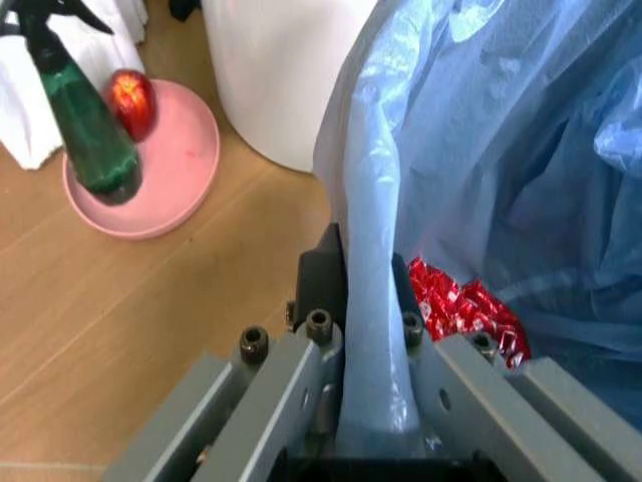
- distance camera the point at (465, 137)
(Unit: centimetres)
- I'd say 19 cm.
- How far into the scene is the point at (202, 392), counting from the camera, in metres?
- Its depth is about 0.08 m.
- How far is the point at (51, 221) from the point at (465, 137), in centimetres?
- About 53 cm apart.
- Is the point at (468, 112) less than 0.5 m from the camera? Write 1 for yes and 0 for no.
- 1
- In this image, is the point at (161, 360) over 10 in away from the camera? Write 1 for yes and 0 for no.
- 1
